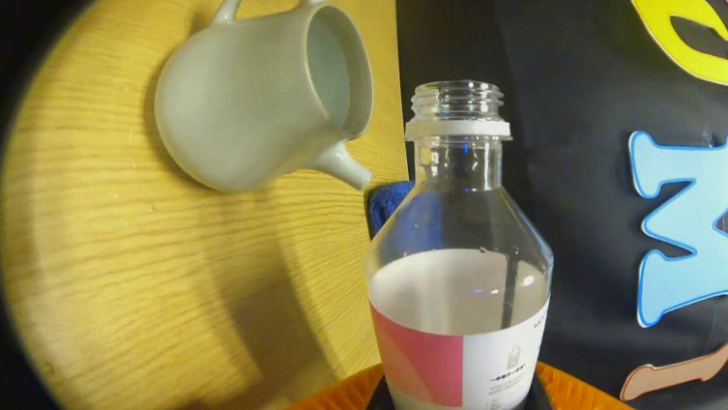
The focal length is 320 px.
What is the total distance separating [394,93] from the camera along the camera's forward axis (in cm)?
47.3

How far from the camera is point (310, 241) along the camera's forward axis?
0.21 m

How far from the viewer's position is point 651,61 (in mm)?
305

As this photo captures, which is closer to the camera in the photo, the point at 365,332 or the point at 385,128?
the point at 365,332

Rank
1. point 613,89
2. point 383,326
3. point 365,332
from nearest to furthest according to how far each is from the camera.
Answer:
point 383,326, point 365,332, point 613,89

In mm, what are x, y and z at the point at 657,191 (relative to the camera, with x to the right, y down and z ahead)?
(457, -38, 326)

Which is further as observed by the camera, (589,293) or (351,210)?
(589,293)

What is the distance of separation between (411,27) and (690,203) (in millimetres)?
614

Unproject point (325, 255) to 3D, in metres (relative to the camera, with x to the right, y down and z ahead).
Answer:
(-0.030, 0.042, 0.227)

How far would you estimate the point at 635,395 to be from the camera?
336 millimetres

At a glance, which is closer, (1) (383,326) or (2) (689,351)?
(1) (383,326)

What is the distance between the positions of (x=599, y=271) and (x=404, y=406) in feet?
1.50

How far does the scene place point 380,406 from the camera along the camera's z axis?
0.09 metres

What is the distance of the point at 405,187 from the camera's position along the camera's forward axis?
0.36m

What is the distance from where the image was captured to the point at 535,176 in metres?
0.41

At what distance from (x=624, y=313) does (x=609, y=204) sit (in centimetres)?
22.8

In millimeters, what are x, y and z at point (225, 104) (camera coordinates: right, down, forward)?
(-48, -37, 90)

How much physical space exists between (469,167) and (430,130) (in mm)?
16

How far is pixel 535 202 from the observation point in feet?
1.35

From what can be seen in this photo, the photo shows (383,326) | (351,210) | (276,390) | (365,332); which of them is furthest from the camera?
(351,210)

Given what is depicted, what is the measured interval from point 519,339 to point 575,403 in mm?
47

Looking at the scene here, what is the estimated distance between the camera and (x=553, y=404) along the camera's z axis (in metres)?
0.07

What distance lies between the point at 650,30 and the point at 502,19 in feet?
0.95
